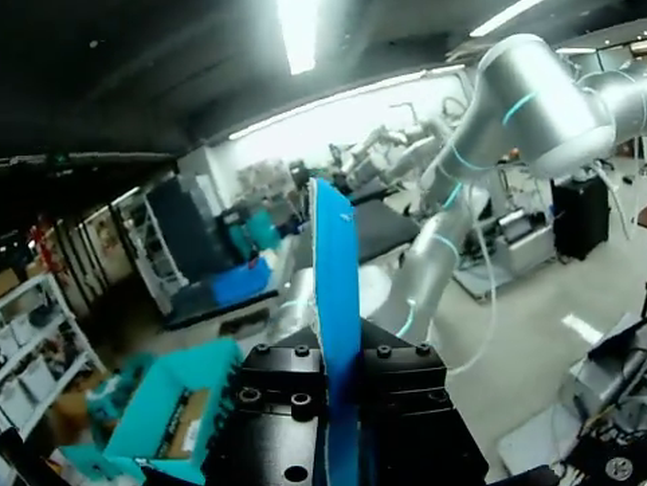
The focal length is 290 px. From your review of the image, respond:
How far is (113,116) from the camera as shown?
2.841 m

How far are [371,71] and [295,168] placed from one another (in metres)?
2.092

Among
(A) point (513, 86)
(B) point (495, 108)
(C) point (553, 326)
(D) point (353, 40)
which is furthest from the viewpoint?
(D) point (353, 40)

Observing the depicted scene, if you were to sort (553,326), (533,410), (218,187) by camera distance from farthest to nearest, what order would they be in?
(218,187) > (553,326) > (533,410)

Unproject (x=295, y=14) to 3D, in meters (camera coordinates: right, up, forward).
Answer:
(-0.257, 1.802, 1.709)

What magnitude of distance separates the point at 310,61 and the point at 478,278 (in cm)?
294.0

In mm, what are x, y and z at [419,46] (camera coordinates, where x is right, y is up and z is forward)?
(1622, 3382, 3837)

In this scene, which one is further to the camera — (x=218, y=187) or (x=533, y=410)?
(x=218, y=187)

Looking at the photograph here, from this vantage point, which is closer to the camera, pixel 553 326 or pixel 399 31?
pixel 553 326

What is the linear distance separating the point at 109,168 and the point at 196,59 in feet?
7.936

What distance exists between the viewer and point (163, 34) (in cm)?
184.3

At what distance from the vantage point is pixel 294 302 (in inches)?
17.19

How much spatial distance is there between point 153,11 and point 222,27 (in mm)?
914

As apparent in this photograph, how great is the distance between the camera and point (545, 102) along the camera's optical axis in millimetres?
210

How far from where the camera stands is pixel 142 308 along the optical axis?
3.888m

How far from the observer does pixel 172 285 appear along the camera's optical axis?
3873 mm

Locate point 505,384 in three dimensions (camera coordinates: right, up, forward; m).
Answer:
(0.837, -0.696, 1.019)

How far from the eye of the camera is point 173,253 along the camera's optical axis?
5.829ft

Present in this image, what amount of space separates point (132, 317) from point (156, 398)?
4.059 metres

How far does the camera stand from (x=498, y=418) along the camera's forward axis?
2.871 feet

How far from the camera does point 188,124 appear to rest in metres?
4.454

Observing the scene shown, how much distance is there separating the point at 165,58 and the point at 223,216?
2234mm

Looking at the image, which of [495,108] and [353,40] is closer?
[495,108]
